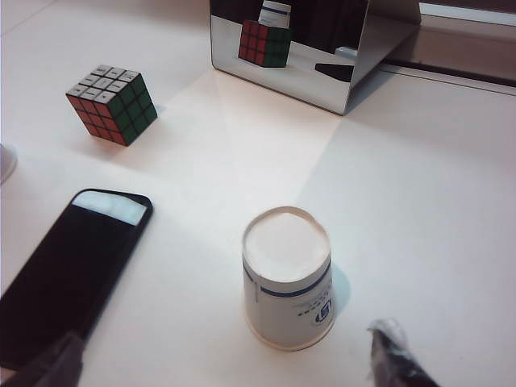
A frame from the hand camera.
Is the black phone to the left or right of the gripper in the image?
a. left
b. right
a
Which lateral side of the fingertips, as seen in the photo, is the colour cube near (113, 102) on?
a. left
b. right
a
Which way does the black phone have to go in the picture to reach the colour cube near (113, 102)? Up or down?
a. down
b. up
b
